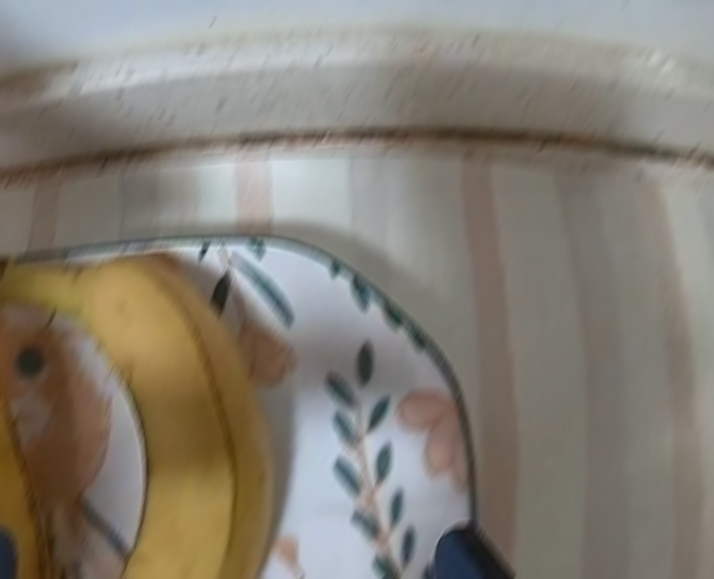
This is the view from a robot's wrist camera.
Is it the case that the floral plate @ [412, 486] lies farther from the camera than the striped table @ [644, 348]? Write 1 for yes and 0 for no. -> 0
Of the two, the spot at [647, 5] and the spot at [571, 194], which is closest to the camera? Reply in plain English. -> Checking the spot at [647, 5] against the spot at [571, 194], the one with less depth is the spot at [647, 5].
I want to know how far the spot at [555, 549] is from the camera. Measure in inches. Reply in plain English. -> The photo places the spot at [555, 549] at a depth of 6.8in.
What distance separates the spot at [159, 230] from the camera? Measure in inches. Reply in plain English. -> The estimated depth of the spot at [159, 230] from the camera is 7.8in.
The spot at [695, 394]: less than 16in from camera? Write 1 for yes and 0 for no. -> 1
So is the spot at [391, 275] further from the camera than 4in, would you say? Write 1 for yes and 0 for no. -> 1
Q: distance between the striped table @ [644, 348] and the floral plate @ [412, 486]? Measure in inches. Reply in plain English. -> Going straight from the striped table @ [644, 348] to the floral plate @ [412, 486] covers 4.2in.
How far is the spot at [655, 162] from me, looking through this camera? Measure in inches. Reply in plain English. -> The z-distance from the camera to the spot at [655, 162] is 8.8in.
